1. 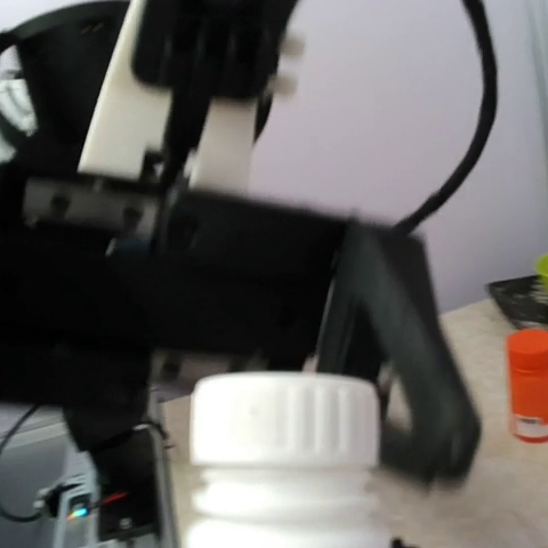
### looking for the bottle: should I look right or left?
right

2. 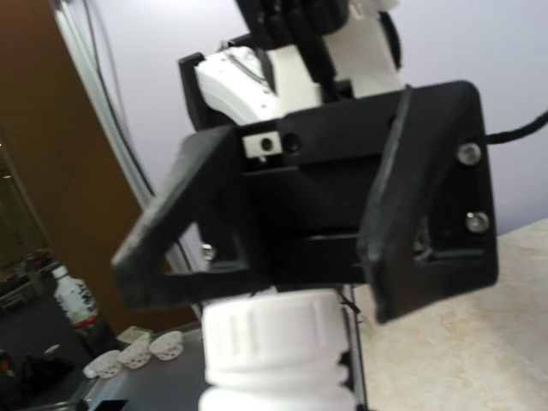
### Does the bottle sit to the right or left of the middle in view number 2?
left

